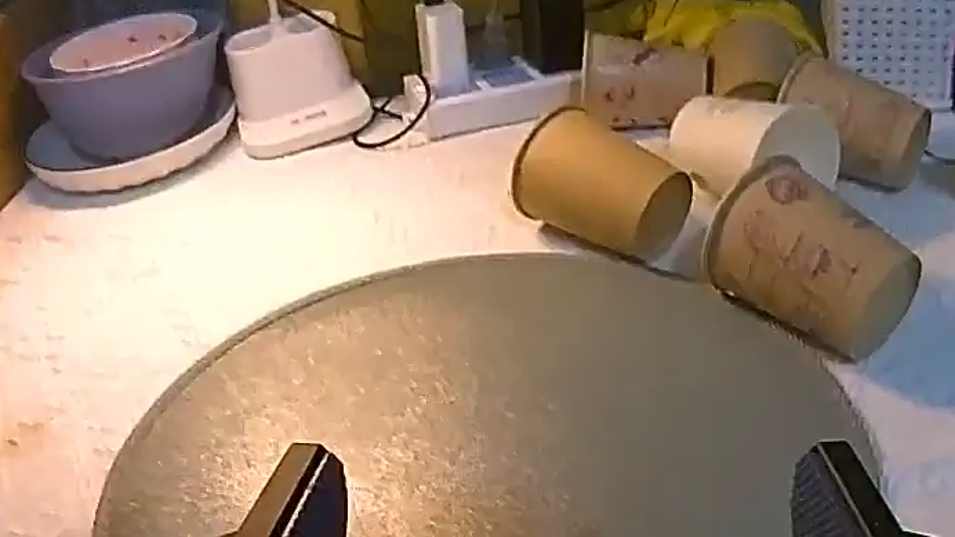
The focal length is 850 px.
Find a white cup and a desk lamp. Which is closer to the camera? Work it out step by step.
White cup: pixel (721, 134), depth ≈ 46.1 cm
Desk lamp: pixel (300, 97), depth ≈ 62.3 cm
Comparison: 46.1 < 62.3
Answer: white cup
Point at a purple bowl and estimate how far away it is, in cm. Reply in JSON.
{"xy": [131, 109], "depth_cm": 54.2}
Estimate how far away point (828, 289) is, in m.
0.345
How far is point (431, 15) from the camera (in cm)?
58.8
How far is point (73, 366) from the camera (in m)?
0.386
